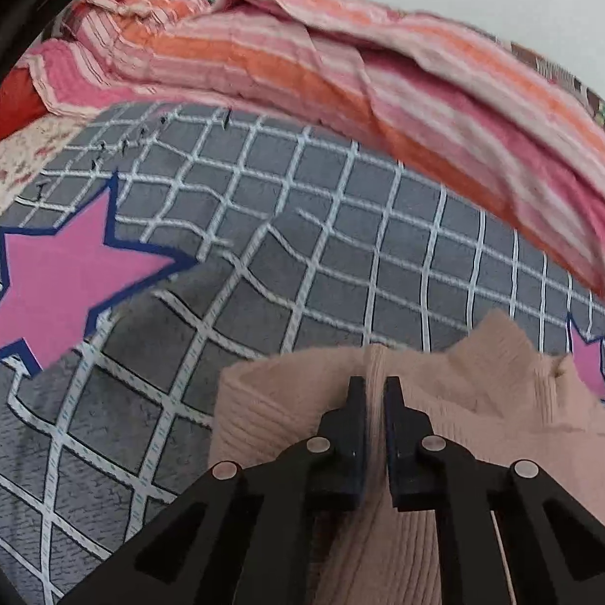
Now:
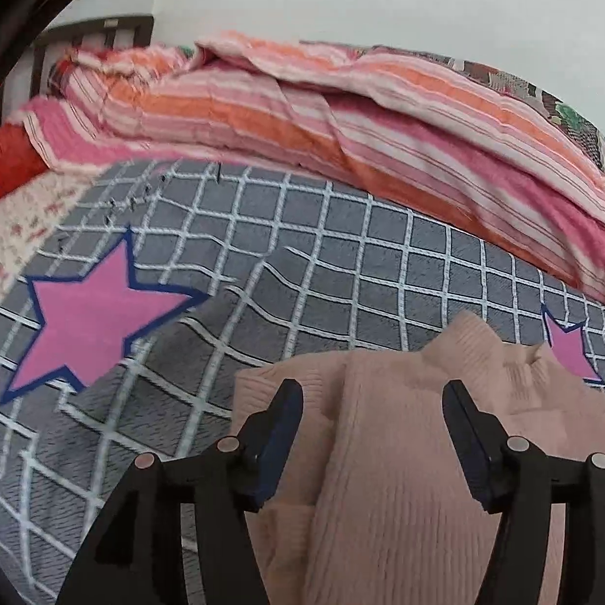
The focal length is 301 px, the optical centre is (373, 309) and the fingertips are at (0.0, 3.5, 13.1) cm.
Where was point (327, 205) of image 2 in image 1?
[350, 168]
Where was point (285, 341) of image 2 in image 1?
[286, 328]
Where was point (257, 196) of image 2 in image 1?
[269, 148]
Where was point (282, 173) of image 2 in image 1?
[301, 126]
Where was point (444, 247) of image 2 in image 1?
[477, 234]
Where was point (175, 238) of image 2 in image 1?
[166, 188]
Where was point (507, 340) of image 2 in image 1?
[534, 348]
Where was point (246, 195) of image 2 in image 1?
[256, 145]
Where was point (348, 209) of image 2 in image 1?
[374, 176]
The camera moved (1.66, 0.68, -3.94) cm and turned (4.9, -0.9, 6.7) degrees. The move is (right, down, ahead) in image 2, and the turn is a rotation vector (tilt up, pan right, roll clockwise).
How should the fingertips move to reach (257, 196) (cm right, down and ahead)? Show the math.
Same point in image 1: (269, 148)
Lens distortion: too large to triangulate
Depth ≈ 26.0 cm
Right of the camera ≈ -11.2 cm
Down from the camera ≈ -10.9 cm
Offset = (right, down, depth) - fingertips = (-11.2, -10.9, 26.0) - (0.0, 3.5, 13.1) = (-11.2, -14.4, 12.9) cm
If I closed now, would that point be between the fingertips? no
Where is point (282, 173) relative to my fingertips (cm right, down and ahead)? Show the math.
Same point in image 1: (301, 126)
Lens distortion: too large to triangulate
Depth ≈ 27.1 cm
Right of the camera ≈ -9.2 cm
Down from the camera ≈ -13.7 cm
Offset = (right, down, depth) - fingertips = (-9.2, -13.7, 27.1) - (0.0, 3.5, 13.1) = (-9.2, -17.2, 14.0) cm
If I closed now, would that point be between the fingertips? no
